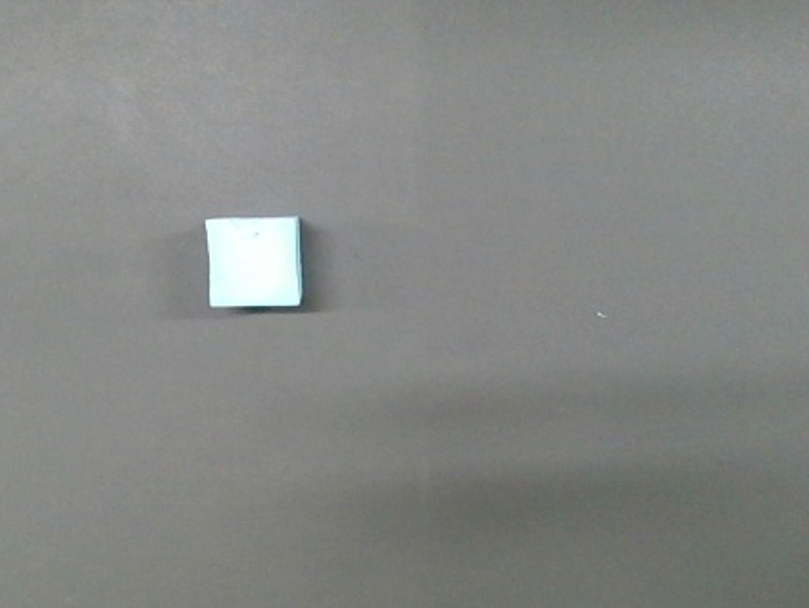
Q: Tell me how far into the scene the light blue block near column 254, row 253 sits, measured from the camera. In centimeters, please. Return JSON.
A: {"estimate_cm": 50.2}
Q: check: width of the light blue block near column 254, row 253 < 2 cm? Return JSON.
A: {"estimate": false}
